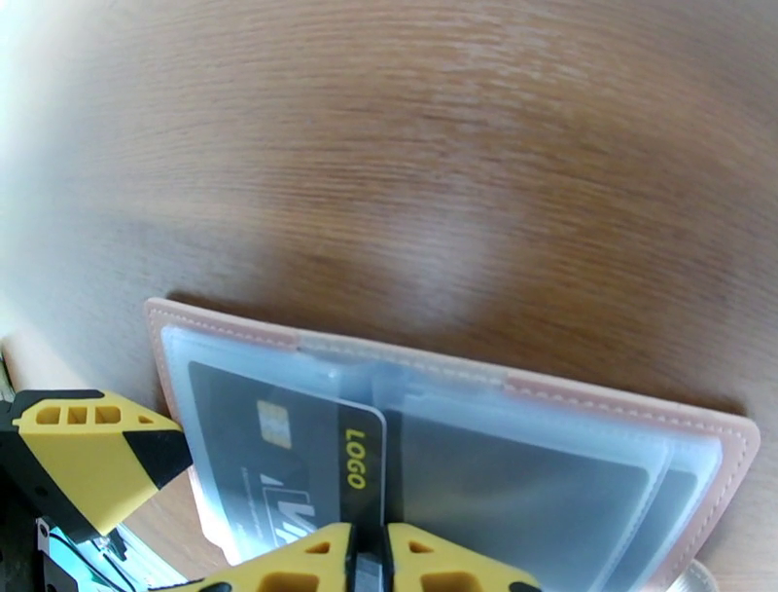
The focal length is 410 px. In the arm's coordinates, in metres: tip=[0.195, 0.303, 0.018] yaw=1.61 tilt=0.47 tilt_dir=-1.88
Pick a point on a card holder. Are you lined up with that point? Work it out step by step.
Card holder: pixel (595, 488)
Where the gripper would land: (397, 516)
Gap right in the picture ≈ 0.044 m
Gap up in the picture ≈ 0.019 m
Picture right, in the arm's axes = (cos(yaw), sin(yaw)) = (cos(1.61), sin(1.61)) = (-0.039, 0.999)
Picture up, in the arm's axes = (-sin(yaw), cos(yaw)) = (-0.999, -0.039)
Move = gap right × picture right + gap up × picture up = 0.044 × (-0.039, 0.999) + 0.019 × (-0.999, -0.039) = (-0.021, 0.043) m
Goal = tip + move = (0.195, 0.303) + (-0.021, 0.043) = (0.174, 0.346) m
Length of the move = √((-0.021)² + 0.043²) = 0.048 m
Lined up (within 0.02 m)? 0.048 ≥ 0.02, so no
